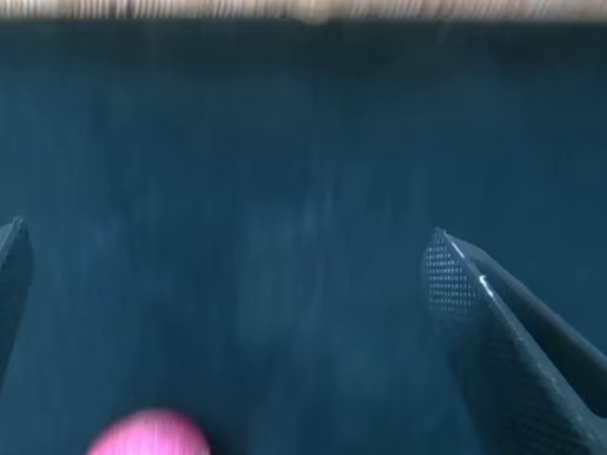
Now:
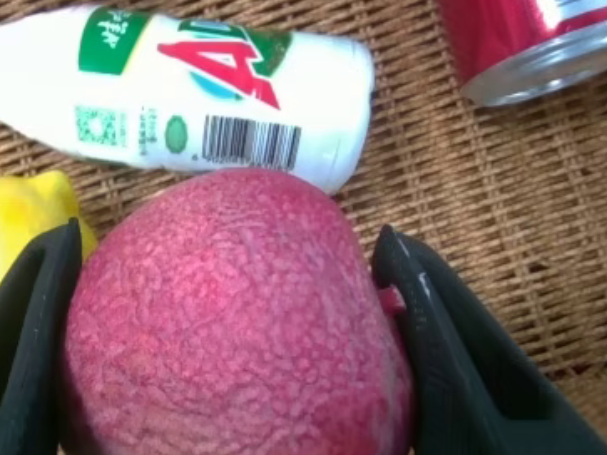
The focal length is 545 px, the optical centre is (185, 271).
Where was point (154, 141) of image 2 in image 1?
out of view
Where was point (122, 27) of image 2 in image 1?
out of view
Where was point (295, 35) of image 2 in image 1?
out of view
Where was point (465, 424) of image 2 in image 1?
on the gripper
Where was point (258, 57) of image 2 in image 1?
out of view
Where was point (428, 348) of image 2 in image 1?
on the gripper
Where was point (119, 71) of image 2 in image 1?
out of view
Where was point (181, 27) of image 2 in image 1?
out of view
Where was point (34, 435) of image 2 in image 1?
on the gripper
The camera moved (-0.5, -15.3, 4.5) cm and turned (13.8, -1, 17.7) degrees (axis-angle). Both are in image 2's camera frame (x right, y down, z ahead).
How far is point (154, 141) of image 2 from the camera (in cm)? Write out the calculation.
Match in image 1: out of view, so can't triangulate
Estimated depth ≈ 17.0 cm
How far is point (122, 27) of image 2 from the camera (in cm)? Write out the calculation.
Match in image 1: out of view, so can't triangulate
Estimated depth ≈ 16.5 cm
